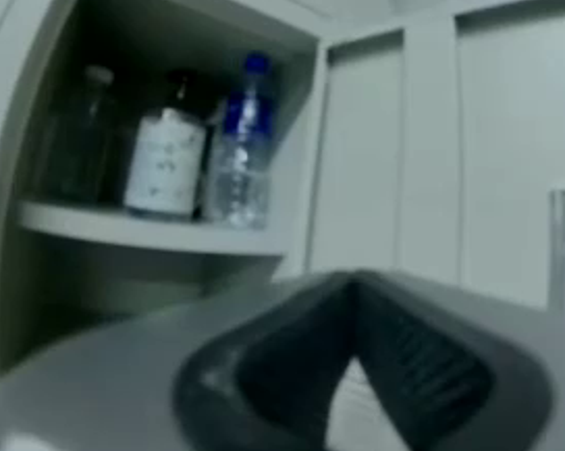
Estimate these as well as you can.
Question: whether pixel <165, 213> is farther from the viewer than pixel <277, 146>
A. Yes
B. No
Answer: B

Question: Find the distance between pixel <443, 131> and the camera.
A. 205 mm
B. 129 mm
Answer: A

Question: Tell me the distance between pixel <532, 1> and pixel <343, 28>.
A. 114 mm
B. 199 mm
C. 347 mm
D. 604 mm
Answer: B

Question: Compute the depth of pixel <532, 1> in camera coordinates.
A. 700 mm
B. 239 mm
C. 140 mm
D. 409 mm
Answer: C

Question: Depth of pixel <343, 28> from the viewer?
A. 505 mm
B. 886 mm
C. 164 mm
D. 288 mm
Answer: D

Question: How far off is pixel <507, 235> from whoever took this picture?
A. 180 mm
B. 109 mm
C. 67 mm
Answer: A

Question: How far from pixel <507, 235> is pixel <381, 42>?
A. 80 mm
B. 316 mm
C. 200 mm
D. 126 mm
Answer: C

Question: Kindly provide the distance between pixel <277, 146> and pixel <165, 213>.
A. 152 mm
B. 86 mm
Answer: A

